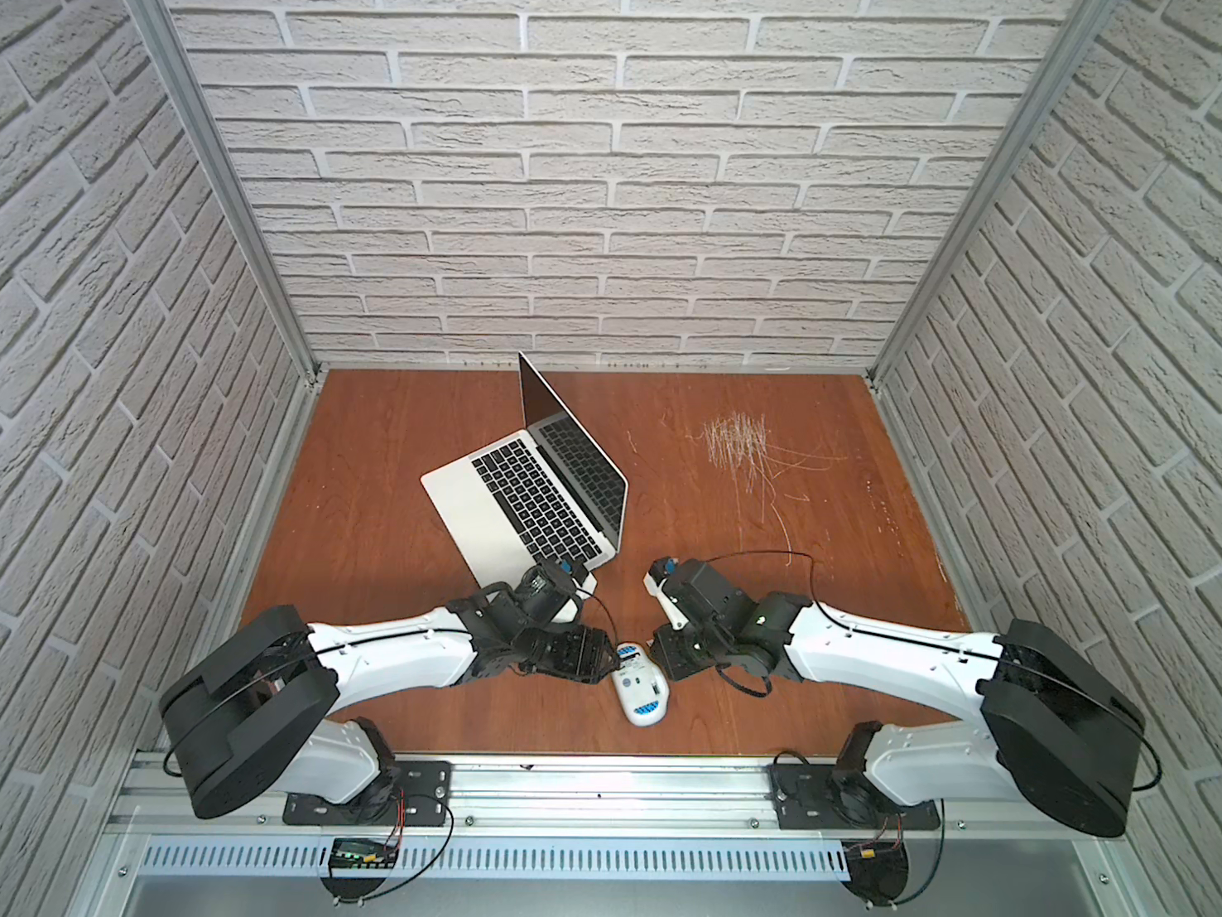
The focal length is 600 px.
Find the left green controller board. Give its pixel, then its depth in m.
(348, 854), 0.737 m
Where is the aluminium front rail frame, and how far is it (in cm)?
(343, 838), 73.3 cm
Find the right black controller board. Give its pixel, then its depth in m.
(875, 867), 0.725 m
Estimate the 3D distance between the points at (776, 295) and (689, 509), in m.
0.447
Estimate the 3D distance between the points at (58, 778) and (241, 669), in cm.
42.4
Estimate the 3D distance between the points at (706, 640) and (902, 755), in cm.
21.8
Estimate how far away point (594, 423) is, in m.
1.147
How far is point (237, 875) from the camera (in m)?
0.705
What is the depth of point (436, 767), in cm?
77.0
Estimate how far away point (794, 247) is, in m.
1.057
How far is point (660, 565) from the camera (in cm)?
81.0
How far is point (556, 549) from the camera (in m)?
0.967
